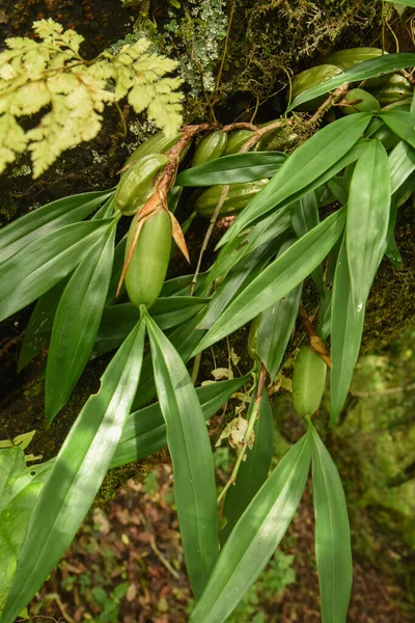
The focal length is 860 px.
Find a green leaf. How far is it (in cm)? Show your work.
Location: (187, 458)
Endpoints: (147, 315), (199, 595)
Apparent size = √((199 − 147)² + (595 − 315)²) = 285 px
Physical size ≈ 14.6 cm
Depth = focal length × physical size ÷ apparent size = 860 × 14.6 ÷ 285 = 44.1 cm
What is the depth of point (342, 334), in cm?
43.4
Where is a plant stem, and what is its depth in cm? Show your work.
Location: (247, 431)
Endpoints: (218, 503), (263, 363)
Apparent size = √((263 − 218)² + (503 − 363)²) = 147 px
Physical size ≈ 8.5 cm
Depth = focal length × physical size ÷ apparent size = 860 × 8.5 ÷ 147 = 49.7 cm
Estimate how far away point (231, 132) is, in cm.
52.8
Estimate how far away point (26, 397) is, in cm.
56.3
